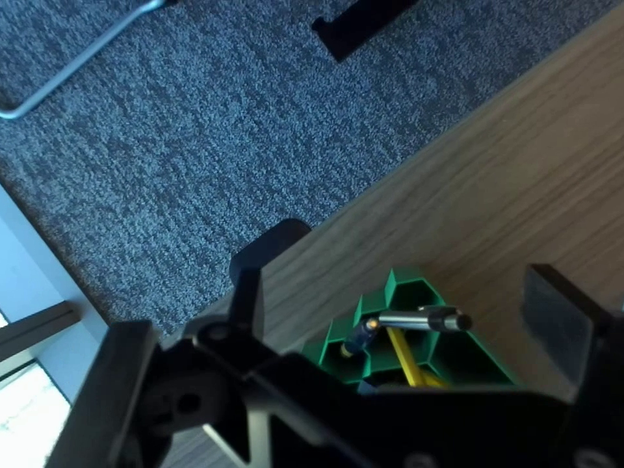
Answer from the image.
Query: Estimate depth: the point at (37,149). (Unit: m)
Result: Close to 1.095 metres.
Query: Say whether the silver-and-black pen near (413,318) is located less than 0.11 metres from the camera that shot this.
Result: no
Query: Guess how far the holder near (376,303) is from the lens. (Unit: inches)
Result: Maybe 10.5 inches.
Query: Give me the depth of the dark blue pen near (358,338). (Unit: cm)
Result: It's roughly 23.3 centimetres from the lens.
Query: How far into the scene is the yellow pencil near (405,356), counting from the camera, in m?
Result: It's 0.235 metres away.
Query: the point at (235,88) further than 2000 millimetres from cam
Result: no
